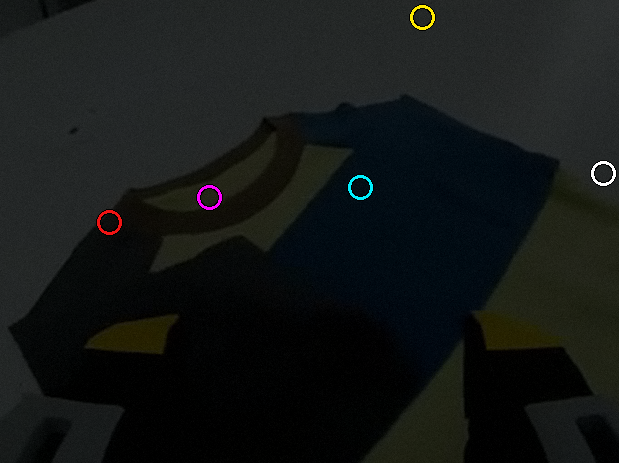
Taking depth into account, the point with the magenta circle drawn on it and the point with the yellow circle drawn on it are 44.6 centimeters apart.
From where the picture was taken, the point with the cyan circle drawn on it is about 24.0 centimeters away.
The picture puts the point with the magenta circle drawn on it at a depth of 23.7 centimeters.
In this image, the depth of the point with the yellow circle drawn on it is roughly 48.6 centimeters.
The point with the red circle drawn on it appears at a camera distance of 22.1 centimeters.
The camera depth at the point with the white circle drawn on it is 24.5 centimeters.
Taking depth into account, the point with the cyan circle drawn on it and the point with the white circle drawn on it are 20.6 centimeters apart.
